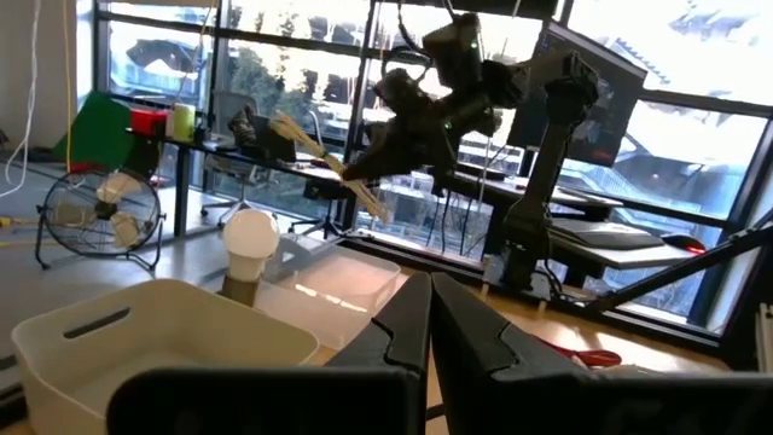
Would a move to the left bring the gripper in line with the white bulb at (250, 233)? yes
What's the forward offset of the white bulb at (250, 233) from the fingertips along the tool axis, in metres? 0.29 m
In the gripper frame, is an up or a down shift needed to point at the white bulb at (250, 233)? down
